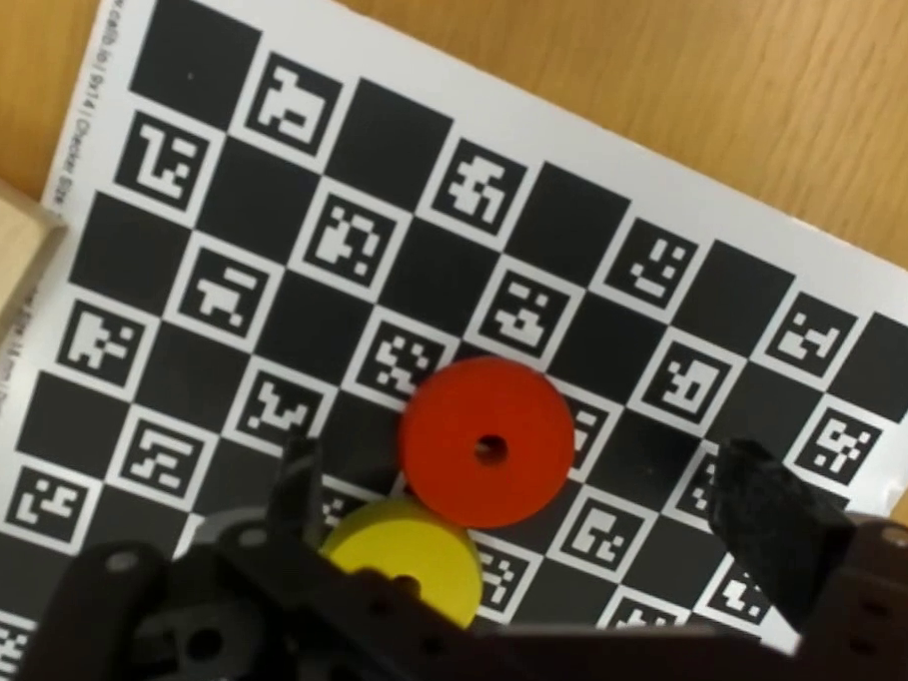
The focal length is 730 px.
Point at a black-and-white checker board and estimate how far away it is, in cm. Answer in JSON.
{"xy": [888, 280], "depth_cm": 15.5}
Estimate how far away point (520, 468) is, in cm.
15.4
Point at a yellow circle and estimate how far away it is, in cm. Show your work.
Location: (439, 559)
Edge pixels: (343, 517), (482, 583)
Size in pixels = √((482 − 343)² + (583 − 517)²) = 154 px
Real size ≈ 3.4 cm
Distance = focal length × real size / size in pixels = 730 × 3.4 / 154 = 16.1 cm
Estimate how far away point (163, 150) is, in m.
0.142
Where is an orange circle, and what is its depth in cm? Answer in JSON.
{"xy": [488, 441], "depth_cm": 15.7}
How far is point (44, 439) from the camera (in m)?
0.158
